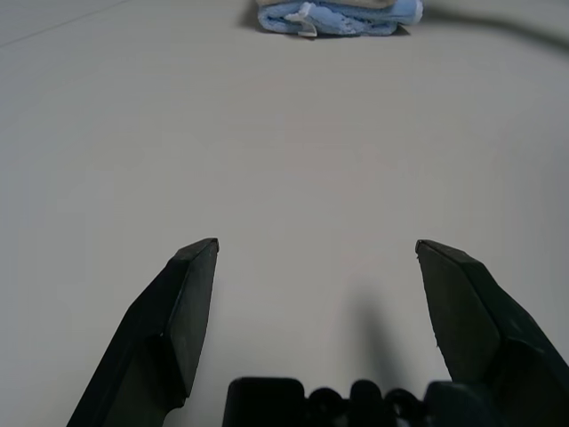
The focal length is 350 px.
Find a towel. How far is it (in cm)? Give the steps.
Location: (307, 18)
Opposite edges: (259, 20), (421, 16)
Apparent size = √((421 - 259)² + (20 - 16)²) = 162 px
Actual size ≈ 20.1 cm
Depth = focal length × actual size / apparent size = 350 × 20.1 / 162 = 43.4 cm
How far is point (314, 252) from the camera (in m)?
0.189
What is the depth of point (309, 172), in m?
0.237
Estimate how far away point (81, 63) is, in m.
0.361
